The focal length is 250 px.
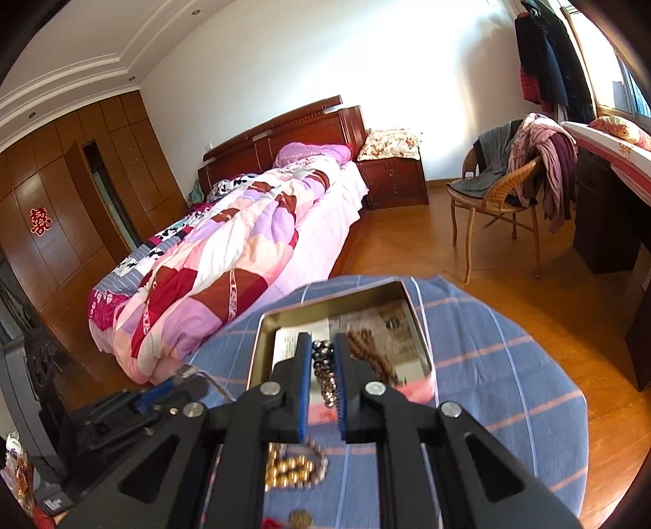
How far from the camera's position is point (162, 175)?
2.845 meters

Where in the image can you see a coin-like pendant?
[300,519]

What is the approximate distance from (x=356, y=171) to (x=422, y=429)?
2035mm

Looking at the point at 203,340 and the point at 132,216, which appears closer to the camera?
the point at 203,340

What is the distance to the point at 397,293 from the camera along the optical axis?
1.054 ft

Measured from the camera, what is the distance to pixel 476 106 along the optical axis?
1.458 metres

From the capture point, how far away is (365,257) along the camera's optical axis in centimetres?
159.4

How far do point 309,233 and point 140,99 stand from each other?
12.109ft

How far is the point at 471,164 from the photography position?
3.528 ft

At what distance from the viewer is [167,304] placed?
78.8 cm

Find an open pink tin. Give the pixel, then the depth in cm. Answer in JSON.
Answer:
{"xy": [407, 339], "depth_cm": 28.1}

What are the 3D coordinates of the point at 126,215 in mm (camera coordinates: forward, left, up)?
(2380, 2400, 774)

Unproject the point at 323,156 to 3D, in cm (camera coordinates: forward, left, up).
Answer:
(169.0, -4.0, 89.0)

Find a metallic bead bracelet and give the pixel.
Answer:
[324,366]

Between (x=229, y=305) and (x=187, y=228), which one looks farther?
(x=187, y=228)

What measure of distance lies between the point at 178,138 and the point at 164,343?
3222 millimetres

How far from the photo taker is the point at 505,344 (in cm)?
21.5

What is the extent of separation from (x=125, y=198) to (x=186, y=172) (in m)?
0.954

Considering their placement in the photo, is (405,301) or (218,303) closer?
(405,301)

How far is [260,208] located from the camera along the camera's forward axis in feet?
3.222
